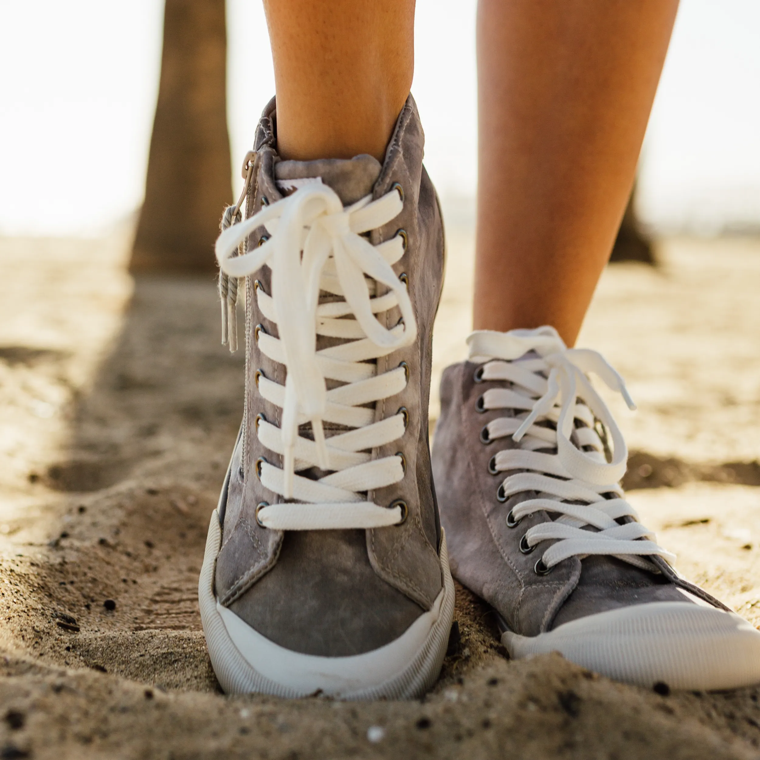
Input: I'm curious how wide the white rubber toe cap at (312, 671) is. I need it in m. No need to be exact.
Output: About 0.09 m.
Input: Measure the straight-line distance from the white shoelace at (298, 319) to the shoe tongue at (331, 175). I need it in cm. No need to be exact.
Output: About 6 cm.
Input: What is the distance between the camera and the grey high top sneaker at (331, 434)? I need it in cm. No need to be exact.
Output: About 49 cm.
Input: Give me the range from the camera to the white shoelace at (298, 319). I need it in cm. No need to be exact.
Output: About 45 cm.
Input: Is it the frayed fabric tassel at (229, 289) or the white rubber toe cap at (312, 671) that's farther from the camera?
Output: The frayed fabric tassel.
